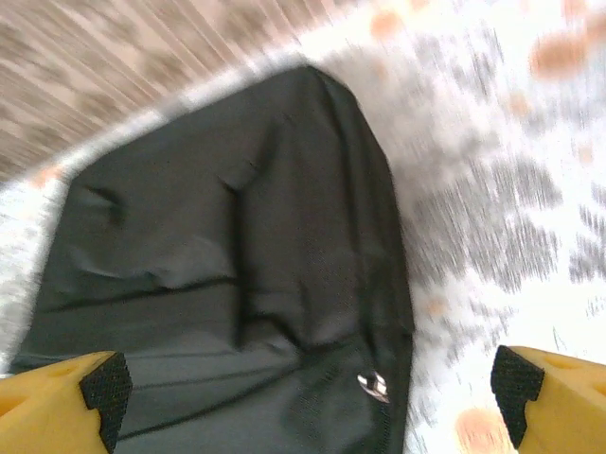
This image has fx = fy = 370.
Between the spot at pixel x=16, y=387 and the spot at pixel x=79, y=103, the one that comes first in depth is the spot at pixel x=16, y=387.
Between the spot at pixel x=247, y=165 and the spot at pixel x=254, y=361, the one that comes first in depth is the spot at pixel x=254, y=361.
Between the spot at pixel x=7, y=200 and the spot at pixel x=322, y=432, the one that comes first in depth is the spot at pixel x=322, y=432.
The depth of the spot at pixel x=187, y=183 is 29 cm.
